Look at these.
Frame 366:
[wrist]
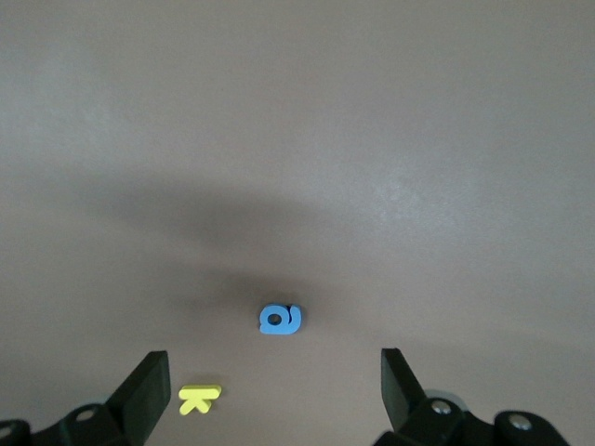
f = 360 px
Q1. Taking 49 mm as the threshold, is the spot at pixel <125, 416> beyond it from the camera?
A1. Yes.

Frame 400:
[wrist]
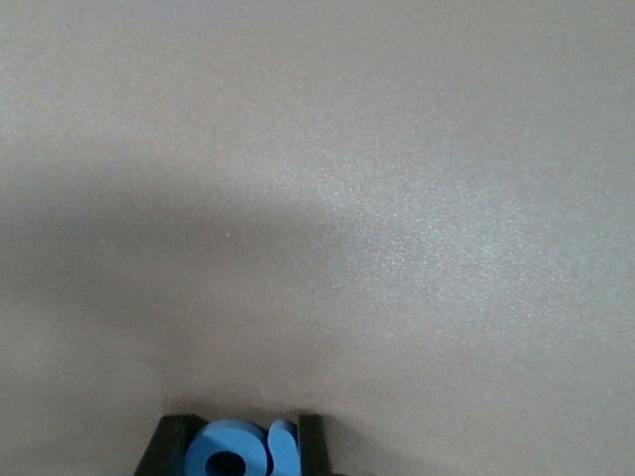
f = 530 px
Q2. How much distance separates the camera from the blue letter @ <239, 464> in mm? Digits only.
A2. 146

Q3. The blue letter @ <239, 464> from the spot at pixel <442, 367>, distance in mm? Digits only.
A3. 65

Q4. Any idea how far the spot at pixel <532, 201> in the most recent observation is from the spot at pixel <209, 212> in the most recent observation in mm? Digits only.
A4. 95

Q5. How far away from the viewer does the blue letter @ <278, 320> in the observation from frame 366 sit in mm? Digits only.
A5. 296

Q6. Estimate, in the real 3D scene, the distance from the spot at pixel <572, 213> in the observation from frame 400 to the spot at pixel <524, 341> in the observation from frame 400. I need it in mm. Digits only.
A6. 40

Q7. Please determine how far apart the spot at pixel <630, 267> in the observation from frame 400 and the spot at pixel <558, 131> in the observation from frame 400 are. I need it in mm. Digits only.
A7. 46

